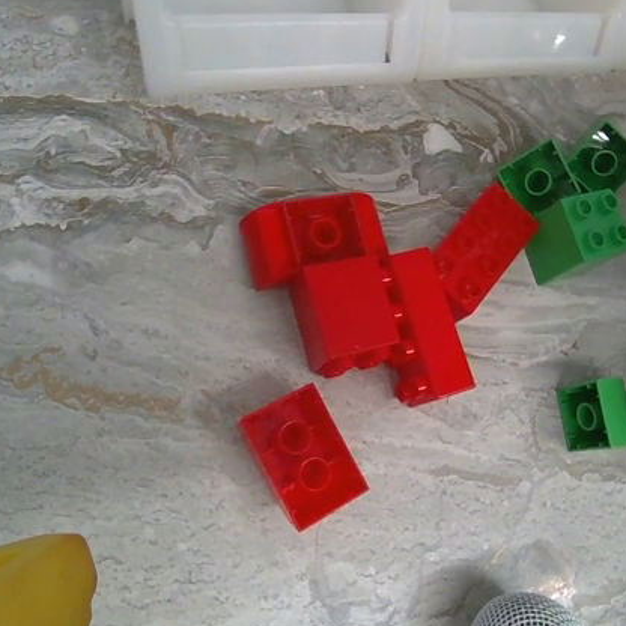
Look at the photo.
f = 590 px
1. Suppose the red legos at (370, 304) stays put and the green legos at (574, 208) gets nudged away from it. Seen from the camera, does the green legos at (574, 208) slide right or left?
right
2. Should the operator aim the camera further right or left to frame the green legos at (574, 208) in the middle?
right
